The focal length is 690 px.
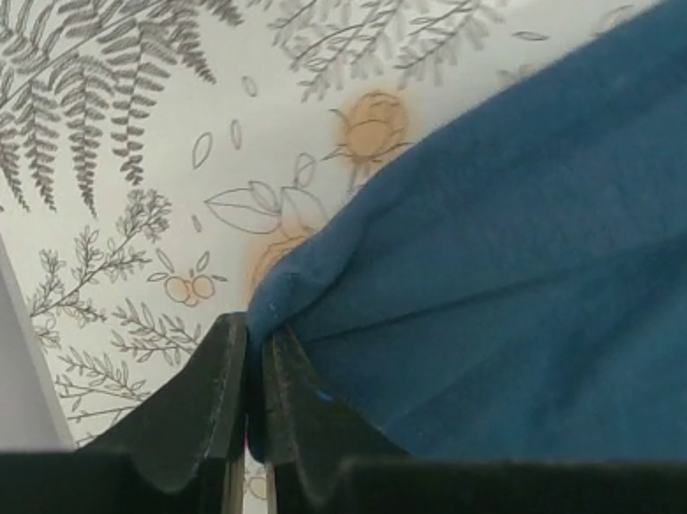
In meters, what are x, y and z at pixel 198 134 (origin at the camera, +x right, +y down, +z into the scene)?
(-0.045, -0.038, 0.212)

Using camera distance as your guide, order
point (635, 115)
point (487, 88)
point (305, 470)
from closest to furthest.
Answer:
1. point (305, 470)
2. point (635, 115)
3. point (487, 88)

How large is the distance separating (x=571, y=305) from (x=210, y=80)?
0.393 feet

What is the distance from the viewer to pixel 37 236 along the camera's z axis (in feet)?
0.802

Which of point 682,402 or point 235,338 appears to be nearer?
point 235,338

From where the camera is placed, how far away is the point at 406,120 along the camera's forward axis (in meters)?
0.192

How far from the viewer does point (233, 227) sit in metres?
0.218

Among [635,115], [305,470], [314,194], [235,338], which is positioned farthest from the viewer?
[314,194]

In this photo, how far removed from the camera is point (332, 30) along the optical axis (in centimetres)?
19.1

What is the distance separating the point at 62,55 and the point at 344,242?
13.2 cm

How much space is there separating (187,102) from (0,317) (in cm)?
15.0

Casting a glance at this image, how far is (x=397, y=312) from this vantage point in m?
0.160

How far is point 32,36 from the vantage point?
0.221 metres

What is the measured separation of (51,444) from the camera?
301mm

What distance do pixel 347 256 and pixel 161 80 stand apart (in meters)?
0.099

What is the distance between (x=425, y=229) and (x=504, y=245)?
18 mm

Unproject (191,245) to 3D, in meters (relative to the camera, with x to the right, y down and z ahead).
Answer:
(-0.050, -0.004, 0.225)

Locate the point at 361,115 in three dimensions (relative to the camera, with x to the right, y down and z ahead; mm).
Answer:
(5, -40, 195)

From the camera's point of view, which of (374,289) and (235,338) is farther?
(374,289)

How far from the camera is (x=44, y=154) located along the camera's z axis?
0.233 meters

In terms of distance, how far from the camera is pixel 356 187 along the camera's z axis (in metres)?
0.202

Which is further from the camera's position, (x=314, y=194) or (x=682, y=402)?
(x=314, y=194)

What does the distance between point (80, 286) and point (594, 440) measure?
0.574 ft
